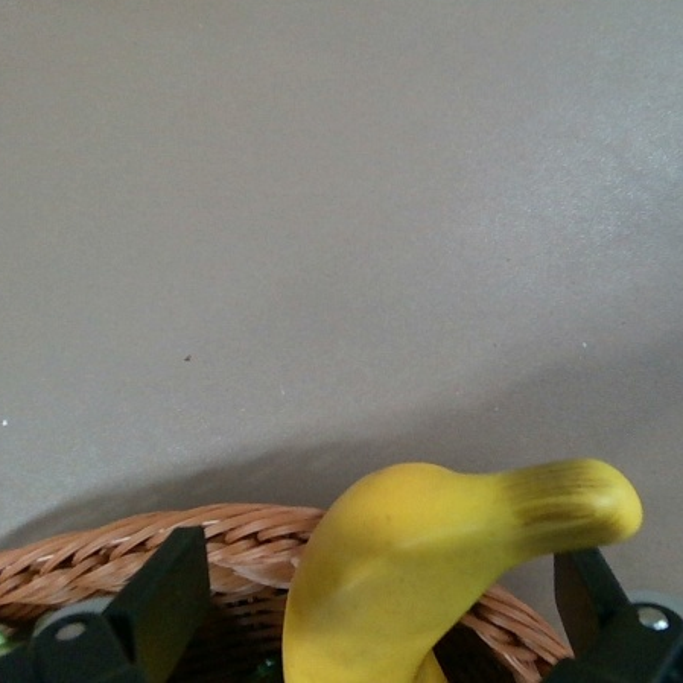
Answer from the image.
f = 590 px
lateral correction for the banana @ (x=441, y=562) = Right.
